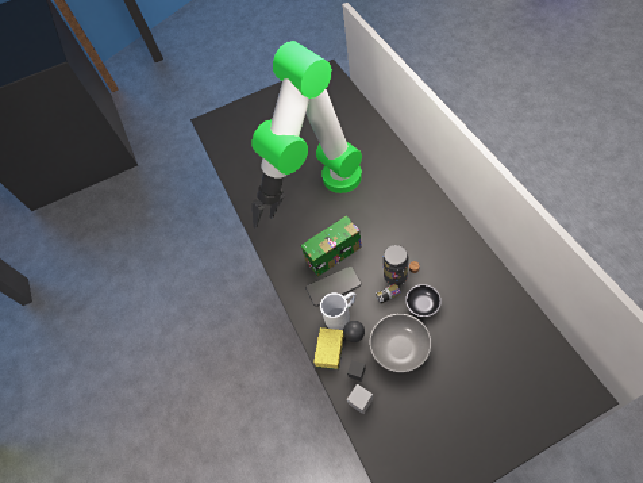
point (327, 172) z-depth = 1.56 m
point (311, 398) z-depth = 1.94 m
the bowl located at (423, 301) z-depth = 1.31 m
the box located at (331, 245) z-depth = 1.34 m
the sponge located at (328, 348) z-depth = 1.25 m
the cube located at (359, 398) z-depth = 1.16 m
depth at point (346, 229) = 1.36 m
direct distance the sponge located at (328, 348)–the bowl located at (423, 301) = 0.29 m
